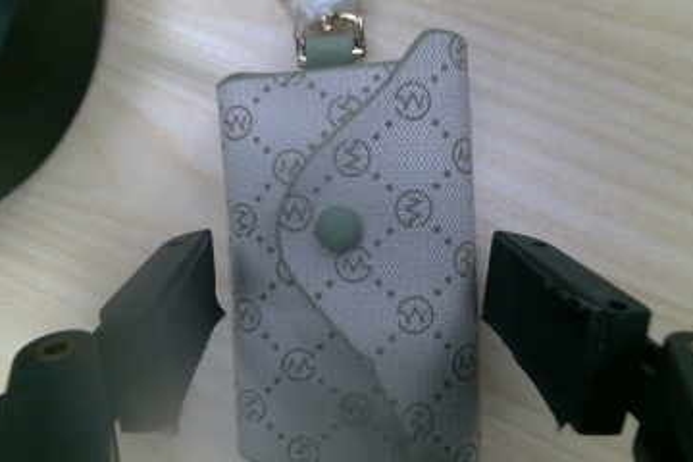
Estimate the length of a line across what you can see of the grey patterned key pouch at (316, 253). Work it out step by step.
Real size: about 5.8 cm
Edge pixels: (231, 258), (472, 245)
Size in the image = sqrt((472 - 231)^2 + (258 - 245)^2) = 241 px
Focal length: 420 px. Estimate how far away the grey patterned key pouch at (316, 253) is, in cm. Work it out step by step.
Depth = focal length * real size / size in the image = 420 * 5.8 / 241 = 10.1 cm
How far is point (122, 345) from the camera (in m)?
0.066
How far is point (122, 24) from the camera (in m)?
0.124
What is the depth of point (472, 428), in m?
0.098
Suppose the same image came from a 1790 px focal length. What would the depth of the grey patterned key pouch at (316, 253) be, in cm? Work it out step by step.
Depth = focal length * real size / size in the image = 1790 * 5.8 / 241 = 43.1 cm
